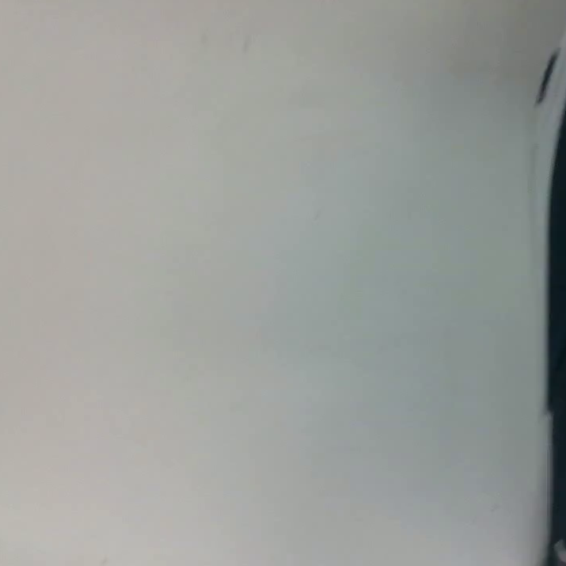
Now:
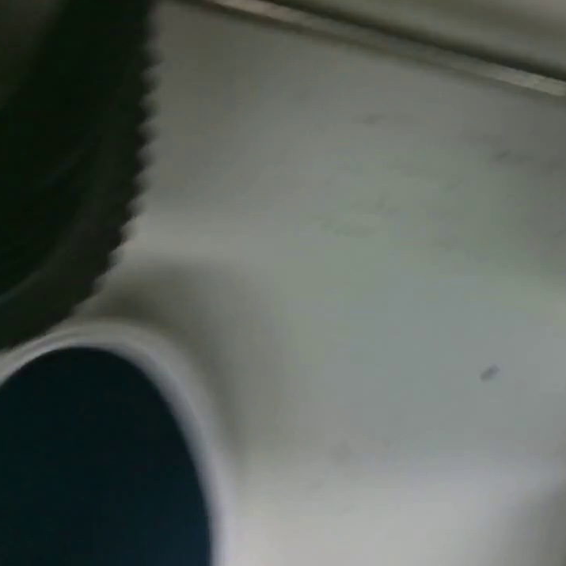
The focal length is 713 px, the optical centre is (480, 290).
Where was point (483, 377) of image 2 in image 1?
out of view
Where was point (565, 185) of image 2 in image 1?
out of view
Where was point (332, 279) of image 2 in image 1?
out of view
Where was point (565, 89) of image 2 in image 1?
out of view
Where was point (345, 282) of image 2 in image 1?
out of view
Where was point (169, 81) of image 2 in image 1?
out of view
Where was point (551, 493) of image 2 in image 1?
out of view
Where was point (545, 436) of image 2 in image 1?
out of view
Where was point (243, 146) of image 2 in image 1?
out of view
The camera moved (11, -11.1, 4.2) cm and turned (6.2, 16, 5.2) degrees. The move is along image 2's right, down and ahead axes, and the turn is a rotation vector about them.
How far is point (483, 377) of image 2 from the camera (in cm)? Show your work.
In image 1: out of view, so can't triangulate
Depth by eye ≈ 28.5 cm
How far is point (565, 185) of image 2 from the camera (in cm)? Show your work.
In image 1: out of view, so can't triangulate
Depth by eye ≈ 30.8 cm
